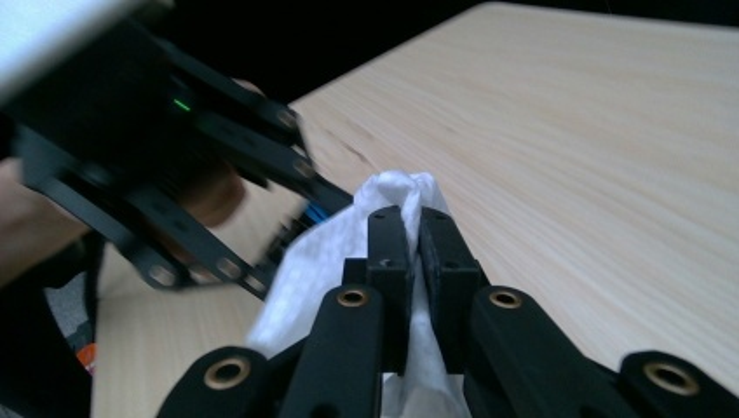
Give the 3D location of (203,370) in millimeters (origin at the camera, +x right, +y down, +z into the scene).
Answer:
(-24, 24, 55)

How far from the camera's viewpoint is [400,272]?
0.074 meters

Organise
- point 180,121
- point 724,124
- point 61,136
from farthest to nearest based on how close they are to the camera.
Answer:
point 724,124
point 180,121
point 61,136

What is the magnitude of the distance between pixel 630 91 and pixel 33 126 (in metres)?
0.390

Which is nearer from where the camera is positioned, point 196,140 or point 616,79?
point 196,140

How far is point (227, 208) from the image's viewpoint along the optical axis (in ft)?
0.650

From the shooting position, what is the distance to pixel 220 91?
0.496ft

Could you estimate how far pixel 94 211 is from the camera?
0.132 metres

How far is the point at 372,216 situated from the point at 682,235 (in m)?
0.213

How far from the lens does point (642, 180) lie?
0.249 metres

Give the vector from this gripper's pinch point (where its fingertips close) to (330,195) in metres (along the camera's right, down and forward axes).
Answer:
(-0.024, -0.011, 0.034)

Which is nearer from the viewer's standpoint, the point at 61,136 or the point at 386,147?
the point at 61,136

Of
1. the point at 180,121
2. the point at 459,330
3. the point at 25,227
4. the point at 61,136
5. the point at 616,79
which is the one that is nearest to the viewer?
the point at 459,330

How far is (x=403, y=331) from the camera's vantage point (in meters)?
0.076

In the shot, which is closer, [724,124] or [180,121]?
[180,121]

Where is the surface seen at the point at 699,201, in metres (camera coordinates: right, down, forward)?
(0.199, -0.005, 0.226)

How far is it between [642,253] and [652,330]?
4.8 centimetres

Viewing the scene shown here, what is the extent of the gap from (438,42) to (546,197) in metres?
0.330

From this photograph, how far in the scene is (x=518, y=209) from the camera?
10.33 inches

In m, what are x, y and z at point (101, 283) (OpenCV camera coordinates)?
(-0.240, 0.067, 0.338)

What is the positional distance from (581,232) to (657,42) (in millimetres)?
259

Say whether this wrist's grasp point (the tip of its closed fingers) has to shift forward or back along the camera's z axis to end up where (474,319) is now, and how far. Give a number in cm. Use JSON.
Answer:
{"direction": "back", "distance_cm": 4.5}

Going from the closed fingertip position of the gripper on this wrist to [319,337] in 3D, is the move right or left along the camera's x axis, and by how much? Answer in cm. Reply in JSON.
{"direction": "left", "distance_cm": 1.7}

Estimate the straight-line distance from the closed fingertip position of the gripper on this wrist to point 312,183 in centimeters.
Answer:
4.9

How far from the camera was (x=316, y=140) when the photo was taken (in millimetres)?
412

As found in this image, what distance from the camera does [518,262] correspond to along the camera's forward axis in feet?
0.764

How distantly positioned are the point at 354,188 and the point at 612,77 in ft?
0.833
